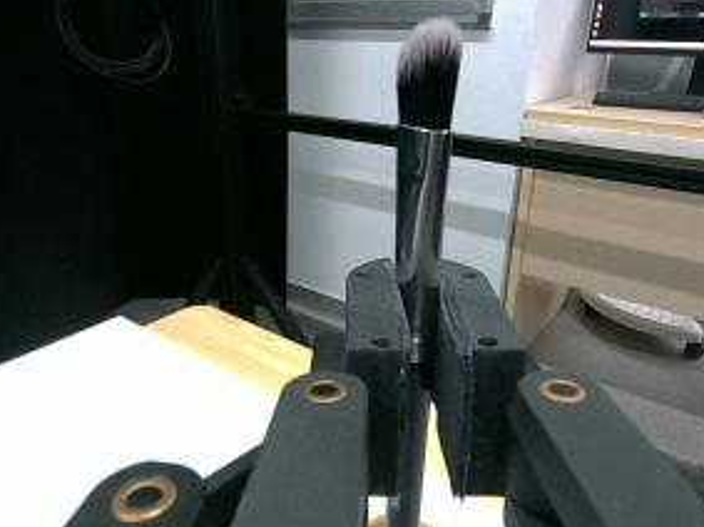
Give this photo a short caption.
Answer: Robot gripper holding a makeup brush upright
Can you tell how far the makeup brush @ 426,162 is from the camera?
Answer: approx. 0.09 m
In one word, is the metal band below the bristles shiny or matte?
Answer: Shiny
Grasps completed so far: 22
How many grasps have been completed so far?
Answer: So far, 22 grasps have been completed.
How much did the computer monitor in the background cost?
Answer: The photo can't show what the monitor cost.
